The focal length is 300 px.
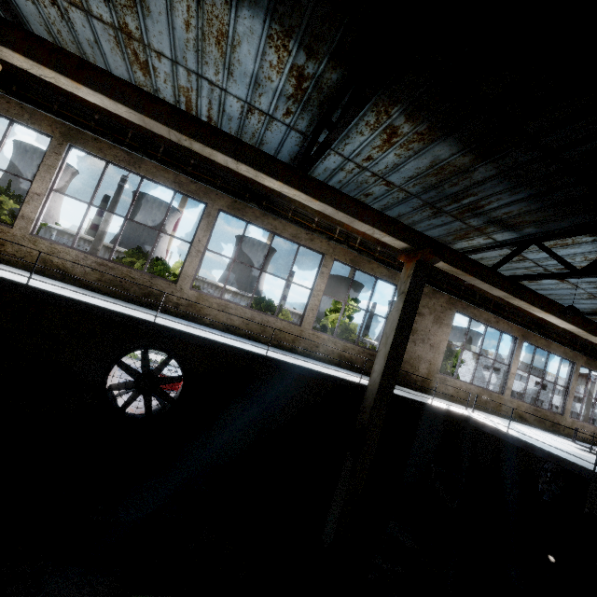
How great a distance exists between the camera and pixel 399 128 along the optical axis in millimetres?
6352

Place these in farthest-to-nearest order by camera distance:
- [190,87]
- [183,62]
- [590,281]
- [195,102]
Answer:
[590,281], [195,102], [190,87], [183,62]

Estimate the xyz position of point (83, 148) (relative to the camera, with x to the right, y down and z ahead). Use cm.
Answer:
(-577, -402, 802)

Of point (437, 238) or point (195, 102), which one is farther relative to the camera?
point (437, 238)

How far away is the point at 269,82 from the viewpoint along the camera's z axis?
6277mm

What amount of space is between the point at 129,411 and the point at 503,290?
11.4 m

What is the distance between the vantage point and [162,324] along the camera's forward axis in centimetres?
642

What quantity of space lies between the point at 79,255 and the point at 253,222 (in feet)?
15.8

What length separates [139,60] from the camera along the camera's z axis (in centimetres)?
684

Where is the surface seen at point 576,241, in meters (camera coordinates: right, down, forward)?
(7.66, -1.58, 8.21)

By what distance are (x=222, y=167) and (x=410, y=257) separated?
6.20 m

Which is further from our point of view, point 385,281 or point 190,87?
point 385,281

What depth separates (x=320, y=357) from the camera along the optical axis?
10.2m

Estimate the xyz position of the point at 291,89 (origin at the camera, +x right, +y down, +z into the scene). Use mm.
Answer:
(-147, -4390, 6258)

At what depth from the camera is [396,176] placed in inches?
314

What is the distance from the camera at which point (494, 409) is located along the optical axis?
12.7 meters

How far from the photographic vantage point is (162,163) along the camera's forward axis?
855 cm

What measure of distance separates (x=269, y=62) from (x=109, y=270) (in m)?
6.47

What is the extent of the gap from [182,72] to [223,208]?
3.38 meters

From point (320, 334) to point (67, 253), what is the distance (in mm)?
7641

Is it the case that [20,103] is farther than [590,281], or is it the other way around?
[590,281]

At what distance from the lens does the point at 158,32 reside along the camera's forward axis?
5.94m

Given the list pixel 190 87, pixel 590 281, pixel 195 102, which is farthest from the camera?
pixel 590 281
